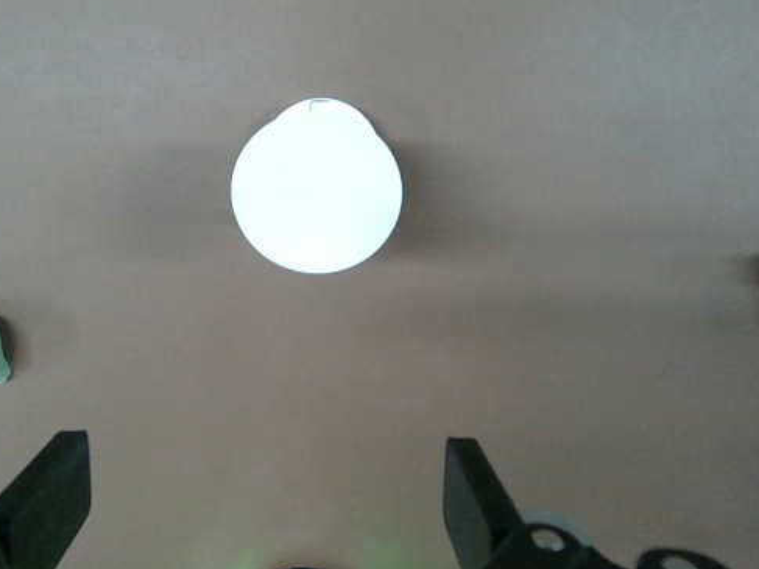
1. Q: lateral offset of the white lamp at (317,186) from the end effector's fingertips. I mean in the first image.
About 1.8 centimeters right.
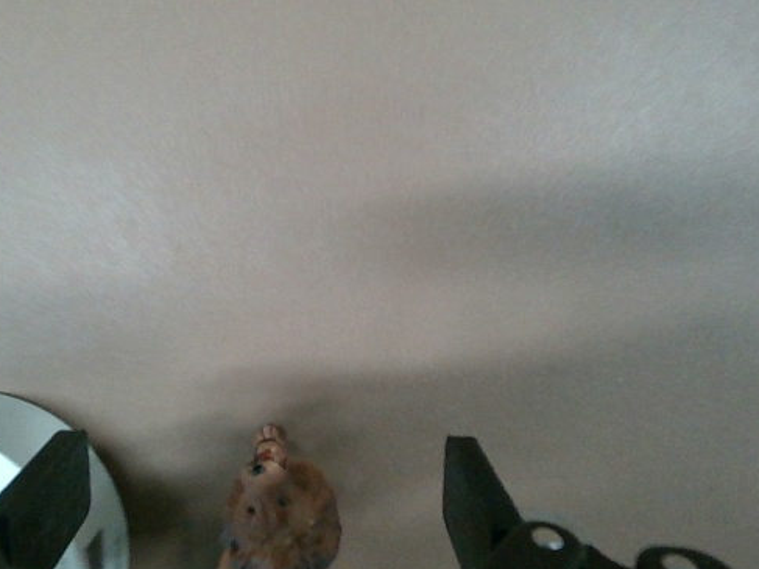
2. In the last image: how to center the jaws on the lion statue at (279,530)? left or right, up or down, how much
Correction is 0.4 centimeters right and 0.8 centimeters down.
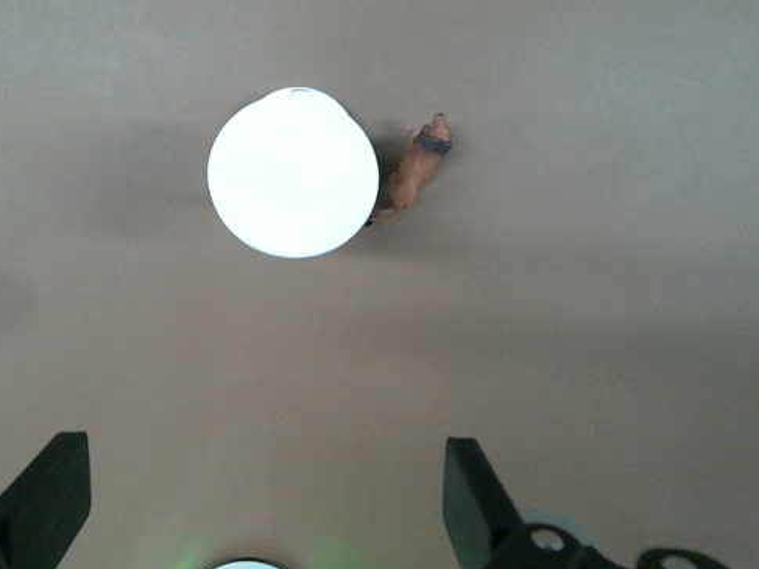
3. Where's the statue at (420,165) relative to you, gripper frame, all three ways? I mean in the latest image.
11.7 centimeters right, 9.9 centimeters up and 41.3 centimeters forward to reach the statue at (420,165).
